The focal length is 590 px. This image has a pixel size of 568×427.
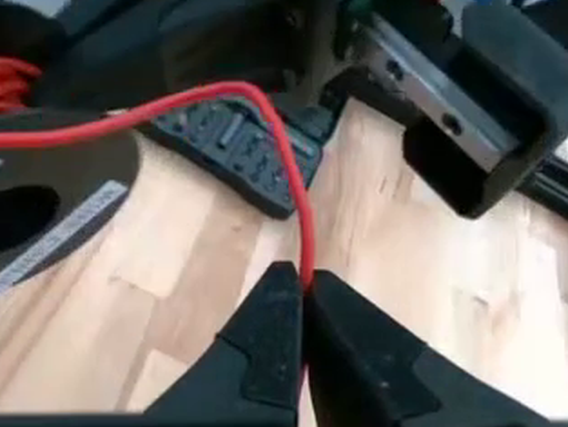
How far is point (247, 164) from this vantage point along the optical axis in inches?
18.47

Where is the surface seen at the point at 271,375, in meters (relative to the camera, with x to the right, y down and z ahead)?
(-0.002, 0.018, 0.066)

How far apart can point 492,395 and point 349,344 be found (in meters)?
0.018

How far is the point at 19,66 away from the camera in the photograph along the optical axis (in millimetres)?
129

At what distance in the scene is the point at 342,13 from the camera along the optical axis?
14.3cm

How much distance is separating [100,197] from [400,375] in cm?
9.4

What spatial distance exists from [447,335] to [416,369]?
45.0cm

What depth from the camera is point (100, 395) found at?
340mm

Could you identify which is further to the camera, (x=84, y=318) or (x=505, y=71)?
(x=84, y=318)

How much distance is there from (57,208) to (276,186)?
34.4cm

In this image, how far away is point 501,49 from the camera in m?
0.119

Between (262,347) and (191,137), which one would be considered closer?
(262,347)

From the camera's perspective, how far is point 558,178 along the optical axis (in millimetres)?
689

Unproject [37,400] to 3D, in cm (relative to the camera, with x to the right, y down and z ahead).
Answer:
(-13.8, 10.4, 32.2)

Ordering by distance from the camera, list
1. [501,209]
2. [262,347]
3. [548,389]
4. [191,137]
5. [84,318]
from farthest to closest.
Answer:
[501,209], [548,389], [191,137], [84,318], [262,347]

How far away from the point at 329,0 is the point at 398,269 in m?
0.396

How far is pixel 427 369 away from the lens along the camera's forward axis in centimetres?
6.9

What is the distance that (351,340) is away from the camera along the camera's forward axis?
7.7 centimetres

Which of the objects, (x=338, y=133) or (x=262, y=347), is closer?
(x=262, y=347)

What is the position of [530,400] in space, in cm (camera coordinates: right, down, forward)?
(20.2, 15.3, 50.1)

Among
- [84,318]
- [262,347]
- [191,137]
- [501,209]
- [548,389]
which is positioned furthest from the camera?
[501,209]

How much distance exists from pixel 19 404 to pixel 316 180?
299 millimetres

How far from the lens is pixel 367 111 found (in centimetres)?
60.9
